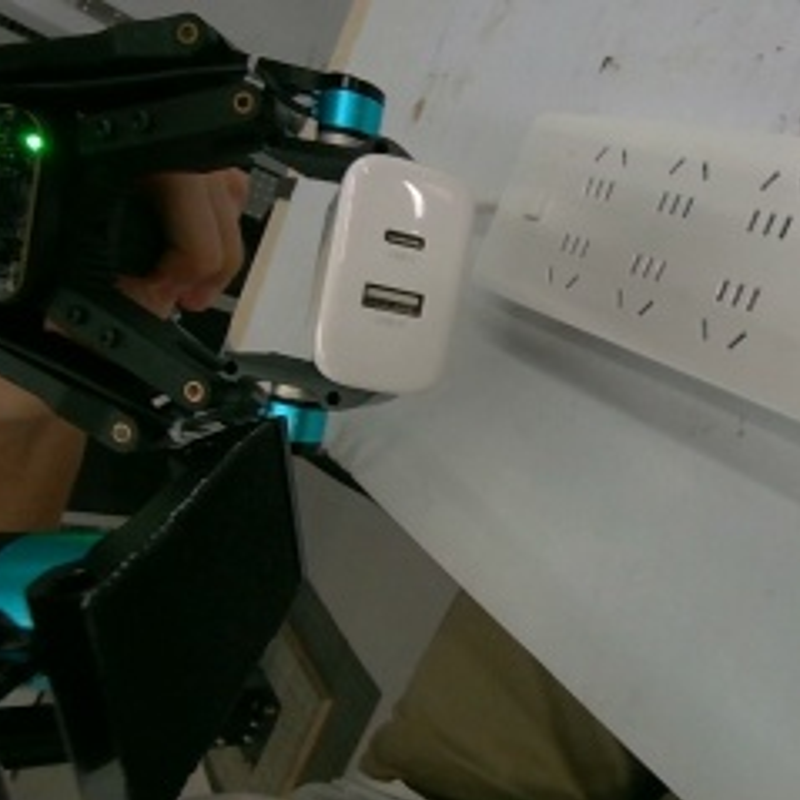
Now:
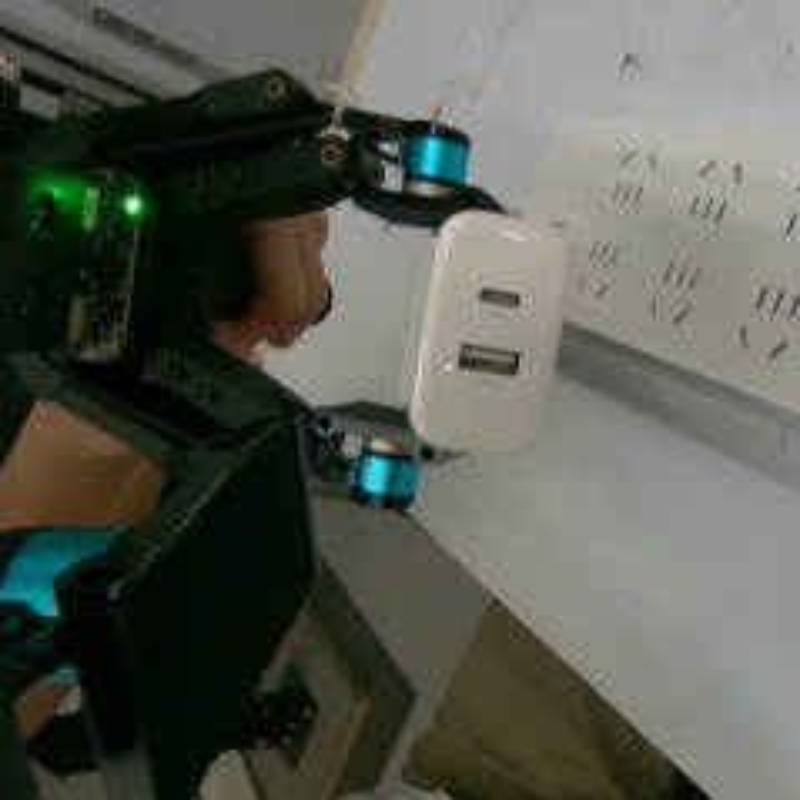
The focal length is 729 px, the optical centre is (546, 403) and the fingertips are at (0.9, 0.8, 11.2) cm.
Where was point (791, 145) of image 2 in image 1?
[757, 146]
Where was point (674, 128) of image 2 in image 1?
[647, 127]
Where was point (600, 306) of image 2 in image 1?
[569, 296]
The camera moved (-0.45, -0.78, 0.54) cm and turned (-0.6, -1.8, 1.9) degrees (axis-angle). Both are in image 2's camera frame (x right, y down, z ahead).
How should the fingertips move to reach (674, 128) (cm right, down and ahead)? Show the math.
Same point in image 1: (647, 127)
Lens distortion: small
With the camera's turn undone = (647, 127) rotated by (0.6, 1.8, -1.9) degrees = (661, 113)
Disparity in y = 113 - 128 = -15 px
Pixels from centre = 113 - 403 = -290 px
Depth = (focal length · move down - pixels from centre · move ahead) / disparity = (729 · (-0.78) - (-290) · 0.54) / (-15) = (-568.62 - (-156.6)) / (-15) = -412.02 / (-15) = 27.5 cm
Right of the camera = (x - centre x) · depth / focal length = (674 - 546) · 27.5 / 729 = 4.8 cm
Down from the camera = (y - centre y) · depth / focal length = (128 - 403) · 27.5 / 729 = -10.4 cm
From the fingertips = (right, down, depth) - fingertips = (4.8, -10.4, 27.5) - (0.9, 0.8, 11.2) = (3.9, -11.2, 16.3) cm
Between the fingers? no
